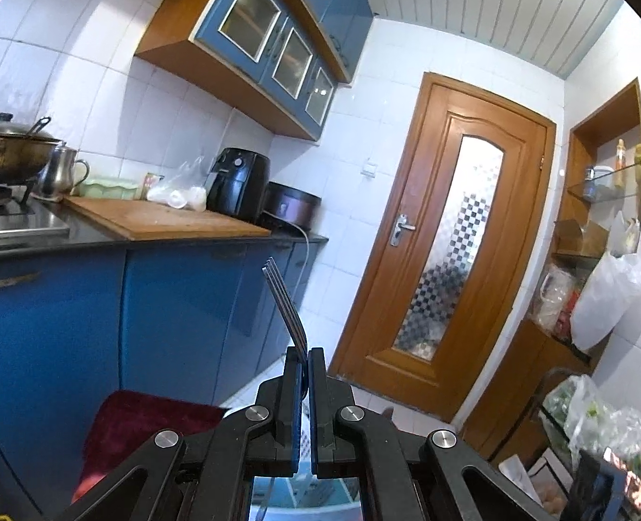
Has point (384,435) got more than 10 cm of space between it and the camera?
no

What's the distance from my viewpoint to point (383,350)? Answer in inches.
approx. 63.4 in

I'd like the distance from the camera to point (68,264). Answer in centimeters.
approx. 36.0 cm

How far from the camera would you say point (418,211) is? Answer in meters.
approx. 1.500 m

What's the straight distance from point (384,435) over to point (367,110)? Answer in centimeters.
approx. 176.0 cm

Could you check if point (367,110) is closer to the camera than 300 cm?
yes

